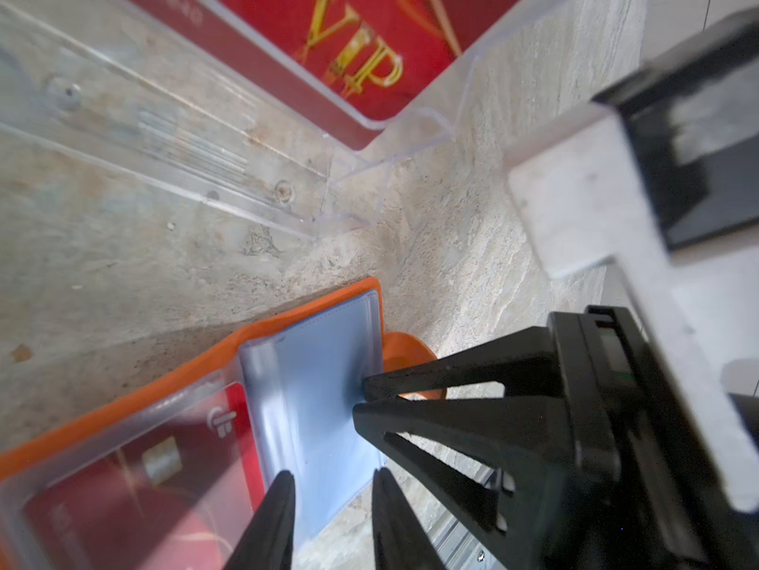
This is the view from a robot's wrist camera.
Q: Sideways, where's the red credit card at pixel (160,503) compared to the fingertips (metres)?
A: 0.049 metres to the left
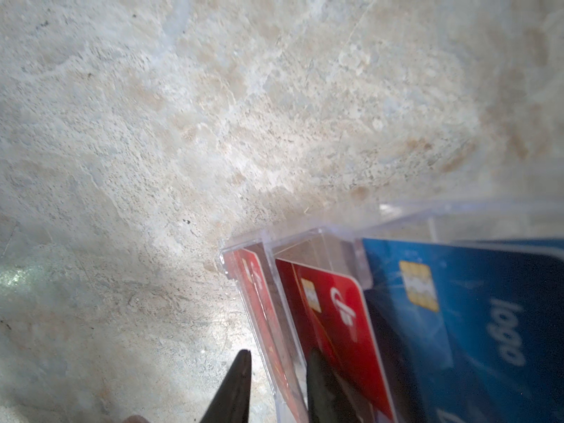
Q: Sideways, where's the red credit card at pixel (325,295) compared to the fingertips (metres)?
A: 0.017 metres to the right
